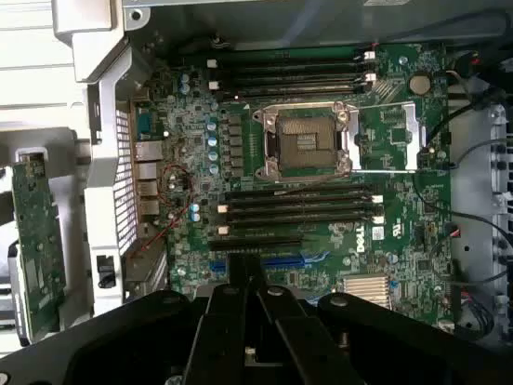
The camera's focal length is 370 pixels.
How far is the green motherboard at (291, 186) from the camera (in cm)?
36.6
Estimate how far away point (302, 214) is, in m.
0.36
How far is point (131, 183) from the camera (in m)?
0.31
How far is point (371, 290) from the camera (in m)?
0.36
